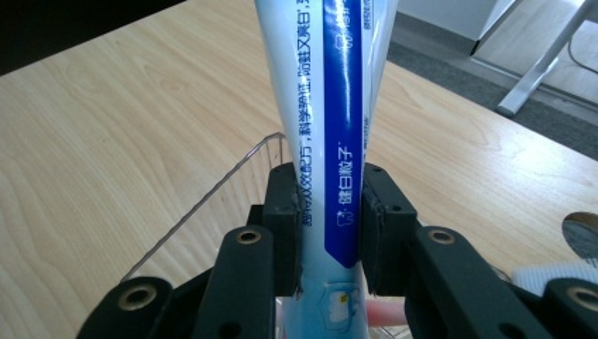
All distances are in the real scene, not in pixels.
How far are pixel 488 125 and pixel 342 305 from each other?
28.9cm

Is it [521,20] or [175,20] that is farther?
[521,20]

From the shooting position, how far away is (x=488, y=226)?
235mm

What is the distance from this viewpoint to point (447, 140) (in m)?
0.29

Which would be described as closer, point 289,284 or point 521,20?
point 289,284

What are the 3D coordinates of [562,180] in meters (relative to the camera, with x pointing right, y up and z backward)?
(0.226, -0.009, -0.261)

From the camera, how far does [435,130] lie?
295 mm

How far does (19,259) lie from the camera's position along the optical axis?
0.22 meters

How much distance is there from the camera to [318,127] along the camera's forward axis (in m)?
0.08

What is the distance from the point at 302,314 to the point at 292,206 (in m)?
0.03

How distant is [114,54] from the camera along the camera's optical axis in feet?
1.23

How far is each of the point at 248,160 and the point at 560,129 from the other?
1282 millimetres

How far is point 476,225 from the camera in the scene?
236mm

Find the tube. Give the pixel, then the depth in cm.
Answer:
[332,106], 7.9 cm

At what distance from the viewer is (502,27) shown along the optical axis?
4.852 ft

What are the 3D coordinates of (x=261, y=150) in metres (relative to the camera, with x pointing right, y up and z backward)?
(-0.034, 0.017, -0.282)

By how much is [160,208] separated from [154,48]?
236mm

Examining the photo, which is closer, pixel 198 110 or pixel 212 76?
pixel 198 110
